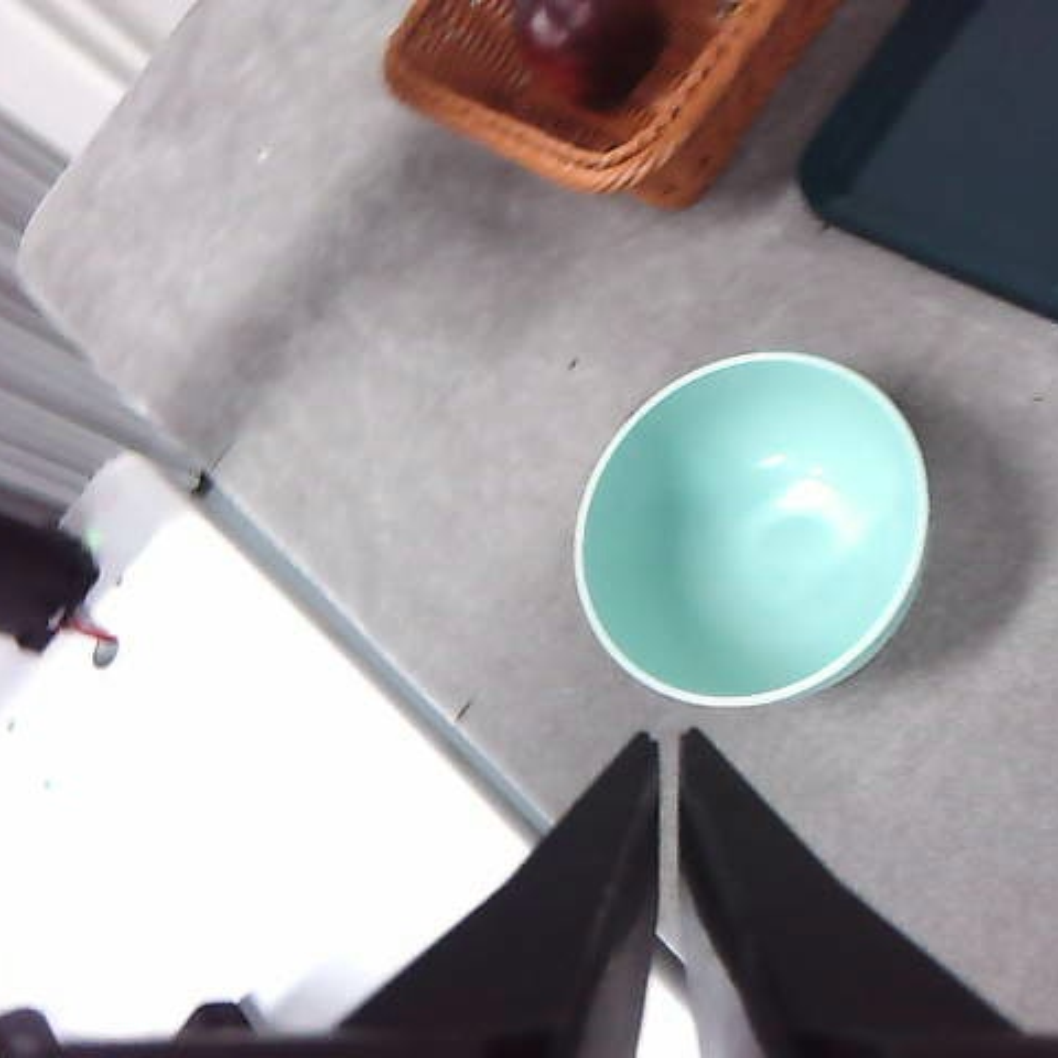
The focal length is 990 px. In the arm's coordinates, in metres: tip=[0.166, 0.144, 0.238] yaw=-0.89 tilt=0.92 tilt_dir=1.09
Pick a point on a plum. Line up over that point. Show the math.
Plum: at (580, 42)
Where the gripper would land: (994, 906)
Gap right in the picture ~ -0.118 m
Gap up in the picture ~ 0.357 m
Picture right, in the arm's axes = (cos(yaw), sin(yaw)) = (cos(-0.89), sin(-0.89)) = (0.629, -0.777)
Picture up, in the arm's axes = (-sin(yaw), cos(yaw)) = (0.777, 0.629)
Move = gap right * picture right + gap up * picture up = -0.118 * (0.629, -0.777) + 0.357 * (0.777, 0.629) = (0.203, 0.316) m
New position = tip + move = (0.166, 0.144) + (0.203, 0.316) = (0.369, 0.460) m
Distance to move = sqrt(0.203**2 + 0.316**2) = 0.376 m
Lined up before moving (within 0.02 m)? 0.376 >= 0.02, so no
